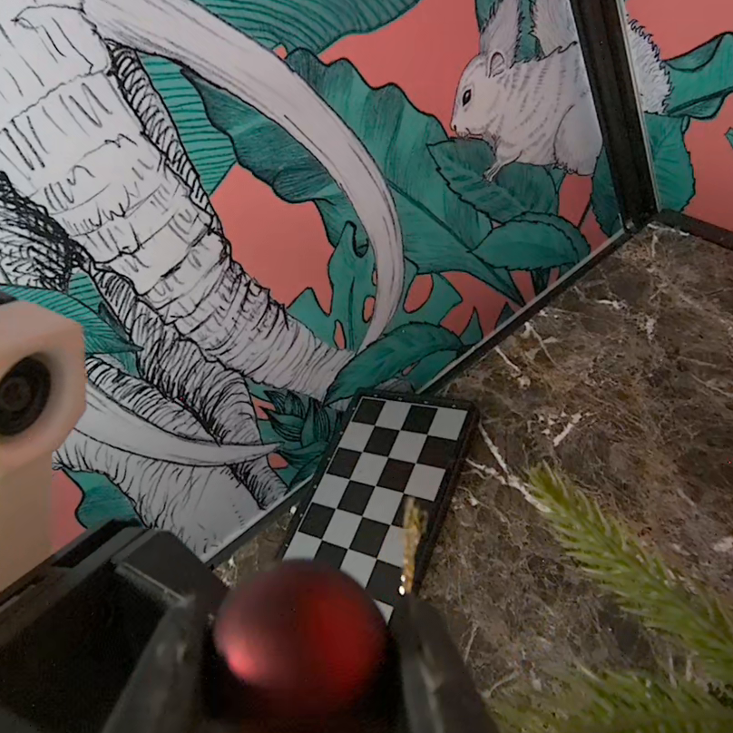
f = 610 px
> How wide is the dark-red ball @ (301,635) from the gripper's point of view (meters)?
Probably around 0.02 meters.
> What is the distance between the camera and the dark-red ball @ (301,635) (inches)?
3 inches.
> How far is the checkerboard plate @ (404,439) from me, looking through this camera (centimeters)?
62 centimeters or so.
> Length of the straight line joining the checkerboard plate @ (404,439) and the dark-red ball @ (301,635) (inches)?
Around 22 inches, point to point.
